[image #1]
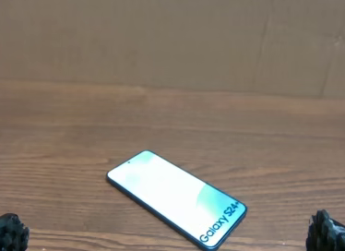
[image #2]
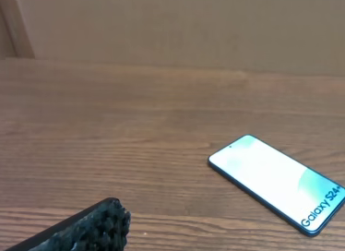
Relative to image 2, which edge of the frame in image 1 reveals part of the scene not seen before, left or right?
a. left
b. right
b. right

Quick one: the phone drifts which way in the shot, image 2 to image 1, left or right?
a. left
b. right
a. left

